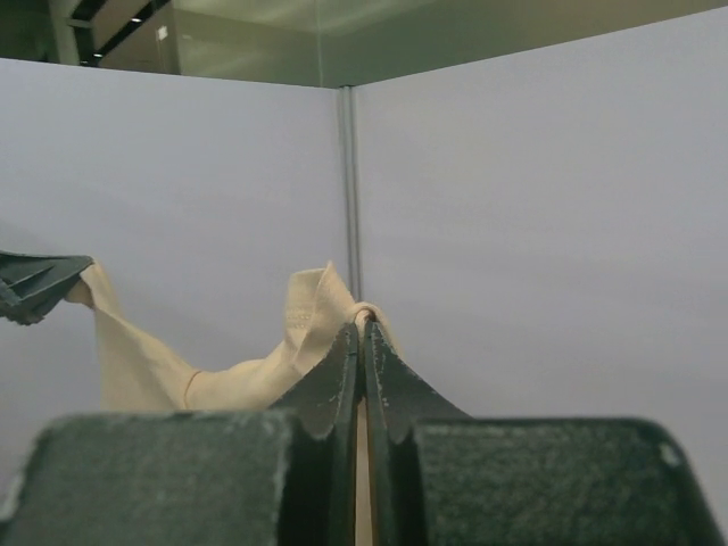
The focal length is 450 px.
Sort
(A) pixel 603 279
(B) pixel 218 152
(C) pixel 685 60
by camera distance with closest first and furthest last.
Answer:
1. (C) pixel 685 60
2. (A) pixel 603 279
3. (B) pixel 218 152

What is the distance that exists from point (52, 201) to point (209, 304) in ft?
1.14

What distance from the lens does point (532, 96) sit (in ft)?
2.62

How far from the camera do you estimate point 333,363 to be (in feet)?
0.34

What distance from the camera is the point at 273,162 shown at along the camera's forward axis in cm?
100.3

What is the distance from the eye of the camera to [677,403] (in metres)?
0.73

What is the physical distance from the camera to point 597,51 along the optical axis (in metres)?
0.71

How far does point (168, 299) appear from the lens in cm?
90.6

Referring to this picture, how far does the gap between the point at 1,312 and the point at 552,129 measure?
33.22 inches

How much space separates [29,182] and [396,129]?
730mm

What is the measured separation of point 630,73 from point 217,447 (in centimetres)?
85.4

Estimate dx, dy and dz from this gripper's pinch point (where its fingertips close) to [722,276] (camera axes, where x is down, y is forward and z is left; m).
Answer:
(-0.025, 0.499, -0.539)

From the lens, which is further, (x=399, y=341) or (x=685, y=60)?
(x=399, y=341)

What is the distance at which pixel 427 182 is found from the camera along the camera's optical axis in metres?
1.01

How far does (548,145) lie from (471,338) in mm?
445

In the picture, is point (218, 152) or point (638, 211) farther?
point (218, 152)

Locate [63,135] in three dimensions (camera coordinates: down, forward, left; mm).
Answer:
(-248, 740, 509)

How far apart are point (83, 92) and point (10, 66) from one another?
3.83 inches

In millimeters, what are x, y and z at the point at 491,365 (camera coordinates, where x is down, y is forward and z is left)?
(189, 986, -288)

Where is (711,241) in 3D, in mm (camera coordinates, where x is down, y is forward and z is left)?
(-60, 650, -522)

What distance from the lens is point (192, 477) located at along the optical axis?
0.03 metres

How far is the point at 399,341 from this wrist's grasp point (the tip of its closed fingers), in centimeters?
104.6

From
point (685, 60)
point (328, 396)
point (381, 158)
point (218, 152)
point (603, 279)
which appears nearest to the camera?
point (328, 396)

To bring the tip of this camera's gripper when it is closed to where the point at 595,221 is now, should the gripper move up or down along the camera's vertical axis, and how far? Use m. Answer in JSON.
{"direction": "up", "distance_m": 0.123}

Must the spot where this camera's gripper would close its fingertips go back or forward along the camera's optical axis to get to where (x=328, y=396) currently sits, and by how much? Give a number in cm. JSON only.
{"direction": "back", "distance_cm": 6.4}

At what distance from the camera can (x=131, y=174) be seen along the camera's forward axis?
0.82m
